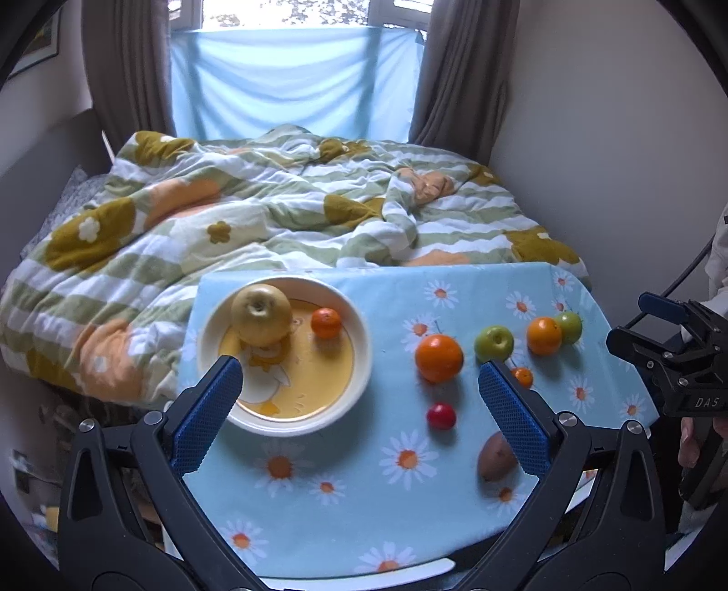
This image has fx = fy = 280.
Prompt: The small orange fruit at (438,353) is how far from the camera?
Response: The estimated depth of the small orange fruit at (438,353) from the camera is 29.2 cm.

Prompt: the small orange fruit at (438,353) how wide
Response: The small orange fruit at (438,353) is roughly 5.3 cm across.

